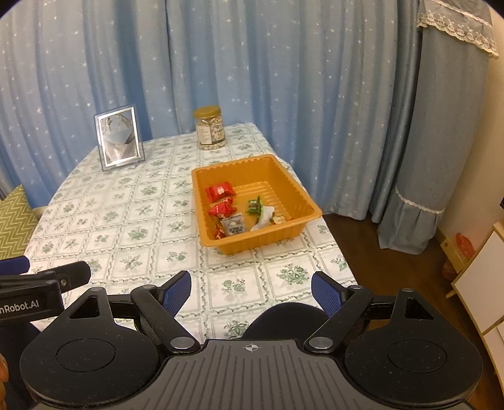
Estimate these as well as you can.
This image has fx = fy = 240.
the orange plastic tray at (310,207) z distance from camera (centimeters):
43
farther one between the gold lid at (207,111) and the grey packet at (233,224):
gold lid
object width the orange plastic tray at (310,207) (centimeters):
22
